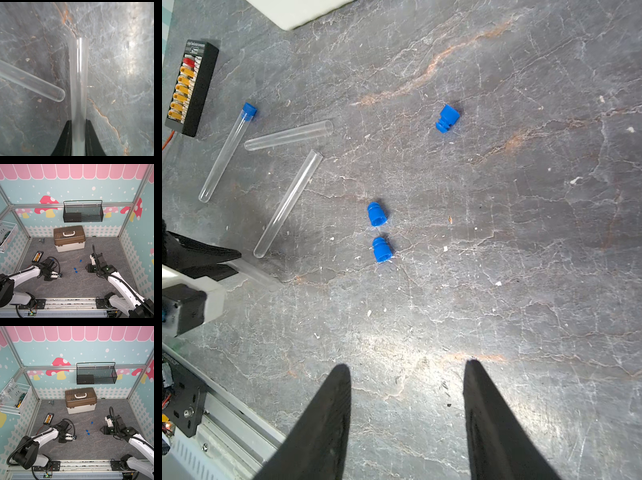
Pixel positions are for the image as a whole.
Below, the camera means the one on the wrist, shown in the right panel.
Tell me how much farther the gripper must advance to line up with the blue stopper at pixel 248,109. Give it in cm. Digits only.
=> 34.6
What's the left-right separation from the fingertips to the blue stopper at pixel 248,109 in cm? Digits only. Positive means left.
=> +22.1
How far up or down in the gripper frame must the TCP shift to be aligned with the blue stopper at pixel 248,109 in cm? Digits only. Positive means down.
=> -6.4
